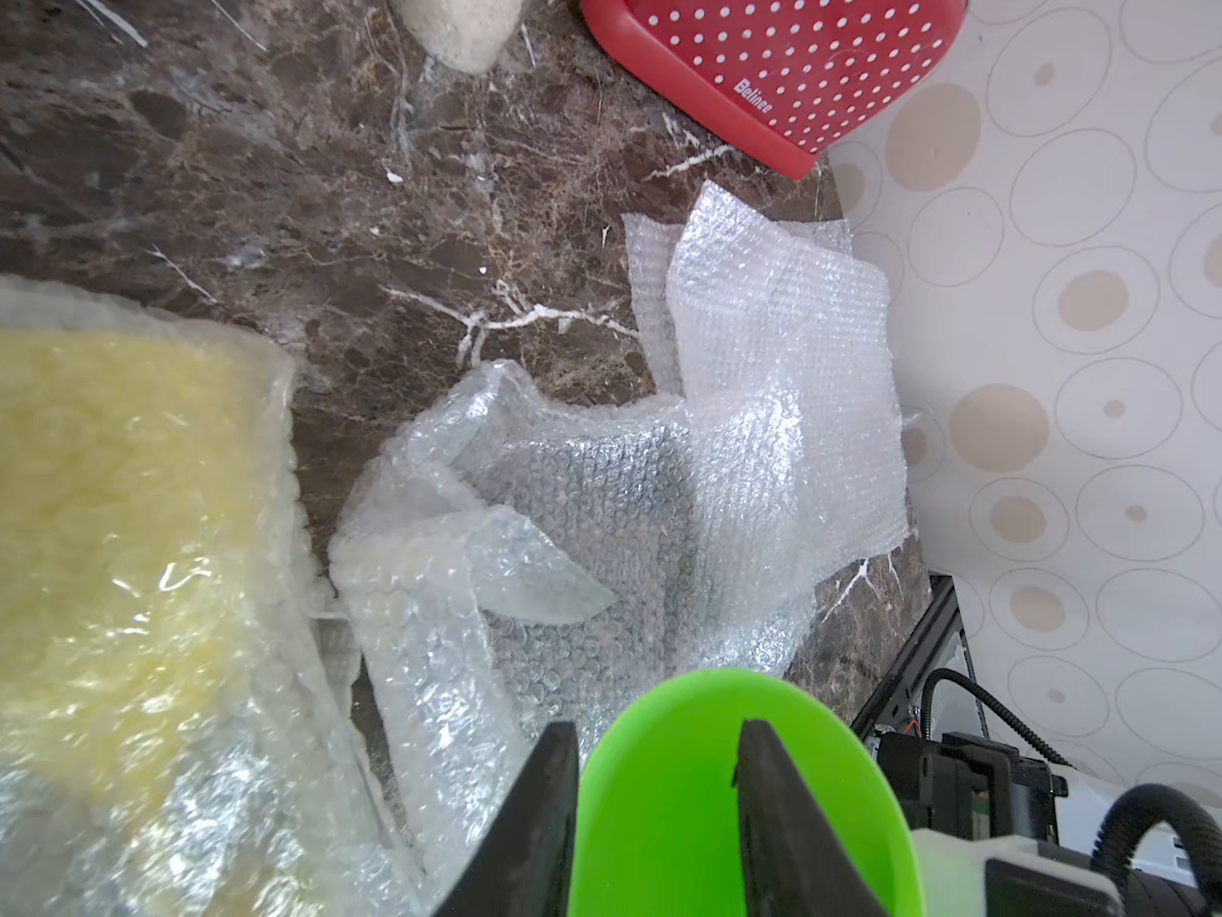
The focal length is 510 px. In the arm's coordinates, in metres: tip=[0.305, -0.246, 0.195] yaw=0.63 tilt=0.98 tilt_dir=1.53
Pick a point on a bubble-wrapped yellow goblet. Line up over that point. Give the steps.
Bubble-wrapped yellow goblet: pixel (89, 515)
Going straight down, the gripper lands at: (434, 678)
Gap right in the image ≈ -0.087 m
Gap up in the image ≈ 0.042 m
Image right, in the arm's axes = (cos(yaw), sin(yaw)) = (cos(0.63), sin(0.63)) = (0.808, 0.589)
Image up, in the arm's axes = (-sin(yaw), cos(yaw)) = (-0.589, 0.808)
Move = gap right × image right + gap up × image up = -0.087 × (0.808, 0.589) + 0.042 × (-0.589, 0.808) = (-0.095, -0.017) m
New position = tip + move = (0.305, -0.246) + (-0.095, -0.017) = (0.210, -0.263) m
Length of the move = √((-0.095)² + (-0.017)²) = 0.097 m
Already lined up (within 0.02 m)? 0.097 ≥ 0.02, so no
